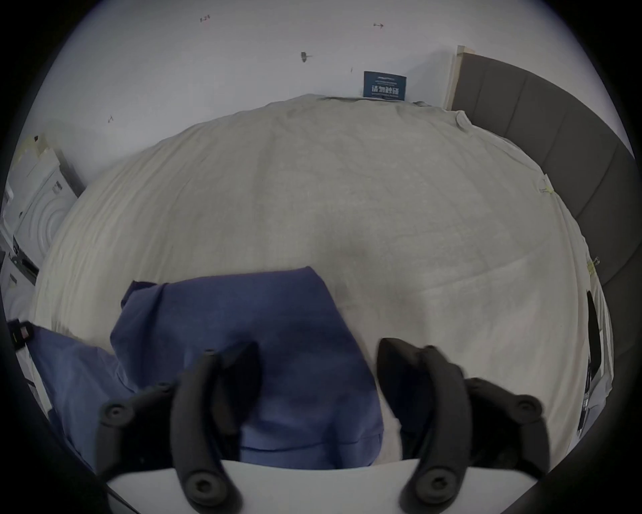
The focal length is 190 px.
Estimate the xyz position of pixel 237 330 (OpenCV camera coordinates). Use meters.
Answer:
(-0.062, 0.054, 0.127)

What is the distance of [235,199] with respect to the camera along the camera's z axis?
0.20 metres

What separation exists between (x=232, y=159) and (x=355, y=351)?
31.6 centimetres

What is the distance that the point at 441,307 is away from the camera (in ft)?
0.41

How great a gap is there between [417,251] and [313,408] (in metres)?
0.15

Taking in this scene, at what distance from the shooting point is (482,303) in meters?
0.12

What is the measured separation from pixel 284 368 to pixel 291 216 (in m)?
0.13

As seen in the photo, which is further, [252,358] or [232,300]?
[232,300]

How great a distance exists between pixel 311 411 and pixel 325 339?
0.05 meters

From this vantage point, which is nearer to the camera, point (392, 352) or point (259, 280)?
point (392, 352)

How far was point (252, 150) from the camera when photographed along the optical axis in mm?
274

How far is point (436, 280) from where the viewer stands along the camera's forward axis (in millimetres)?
138

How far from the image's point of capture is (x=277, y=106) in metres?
0.48

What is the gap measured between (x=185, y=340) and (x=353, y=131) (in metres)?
0.39

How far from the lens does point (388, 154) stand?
243mm

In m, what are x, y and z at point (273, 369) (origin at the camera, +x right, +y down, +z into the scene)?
(-0.032, 0.076, 0.112)

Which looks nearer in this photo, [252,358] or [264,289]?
[252,358]

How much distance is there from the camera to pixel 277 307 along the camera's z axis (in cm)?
13.3

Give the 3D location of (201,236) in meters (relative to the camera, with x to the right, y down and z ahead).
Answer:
(-0.127, -0.022, 0.175)

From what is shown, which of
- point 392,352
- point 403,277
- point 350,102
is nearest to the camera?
point 392,352

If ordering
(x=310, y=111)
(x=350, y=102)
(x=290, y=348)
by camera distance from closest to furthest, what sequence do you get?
(x=290, y=348) < (x=310, y=111) < (x=350, y=102)

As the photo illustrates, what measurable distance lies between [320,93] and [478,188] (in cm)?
68.5

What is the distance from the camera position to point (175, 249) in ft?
0.55
